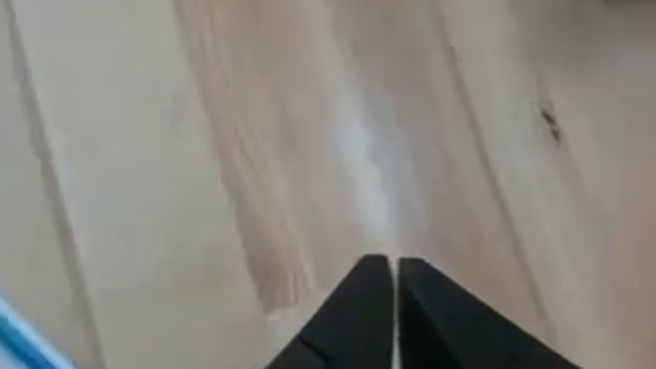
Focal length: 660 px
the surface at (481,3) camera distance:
8.1 in
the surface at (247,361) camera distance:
7.0 in
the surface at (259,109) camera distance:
7.5 in
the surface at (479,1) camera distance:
8.1 in
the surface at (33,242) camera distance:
6.9 in
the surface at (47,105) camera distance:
7.1 in
